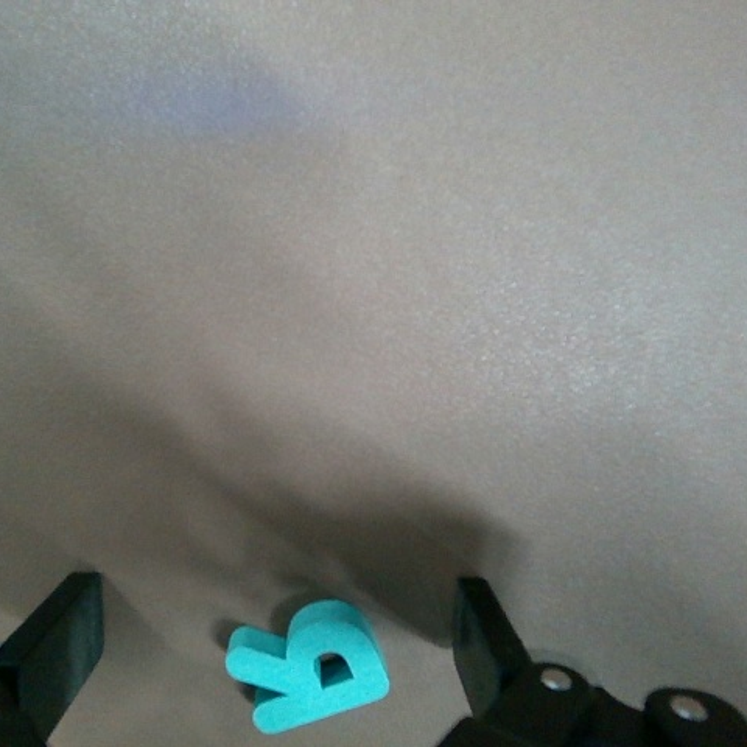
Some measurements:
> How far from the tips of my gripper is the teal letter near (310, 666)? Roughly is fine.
0.03 meters
